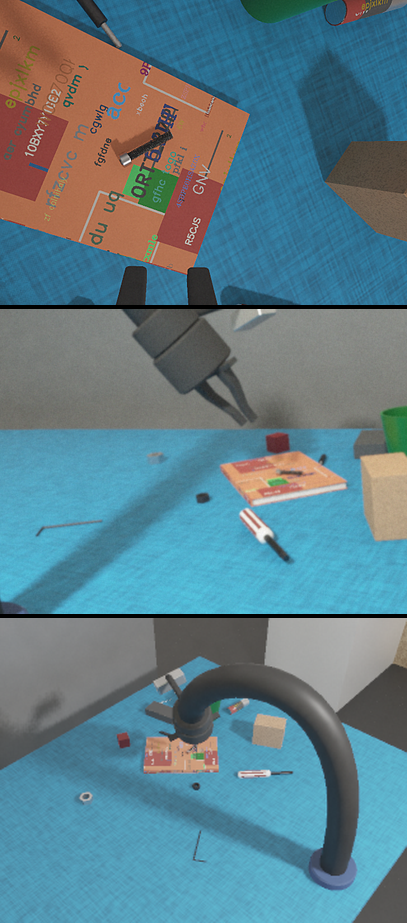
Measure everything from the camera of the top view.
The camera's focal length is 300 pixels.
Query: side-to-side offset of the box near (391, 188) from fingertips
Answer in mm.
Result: Right by 147 mm
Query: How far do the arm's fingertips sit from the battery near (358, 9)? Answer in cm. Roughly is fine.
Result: Around 24 cm
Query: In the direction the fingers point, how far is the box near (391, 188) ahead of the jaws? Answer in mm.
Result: Around 83 mm
